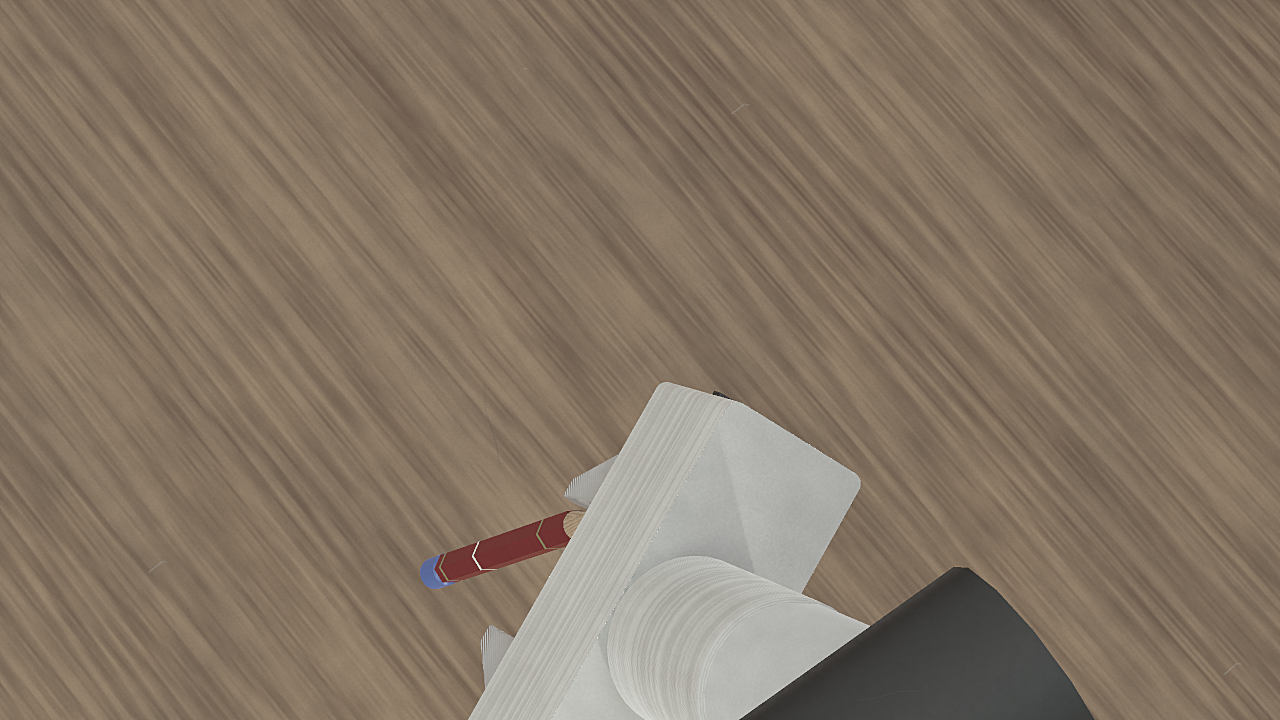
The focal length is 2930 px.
Judging from the image, how far is the pencil at pixel 501,550 from the surface at 223,270? Report lengths in inches. Number only.
15.3

farther from camera: the pencil at pixel 501,550 or the surface at 665,366?
surface at 665,366

I want to know how far the surface at 750,427 is from the camera. Report lengths in inches. Number only.
30.2

Out of the surface at 463,279 and the surface at 755,521, which one is the farther away?
surface at 463,279

